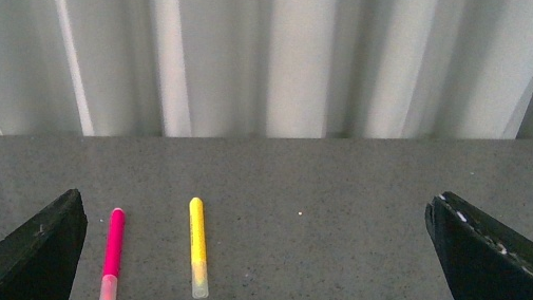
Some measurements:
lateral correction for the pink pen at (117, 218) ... left
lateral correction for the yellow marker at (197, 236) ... left
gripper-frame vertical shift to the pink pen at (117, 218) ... 11 in down
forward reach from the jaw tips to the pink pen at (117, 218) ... 11 in
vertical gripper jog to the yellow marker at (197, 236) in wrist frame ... 11 in down
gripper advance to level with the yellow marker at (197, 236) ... 10 in
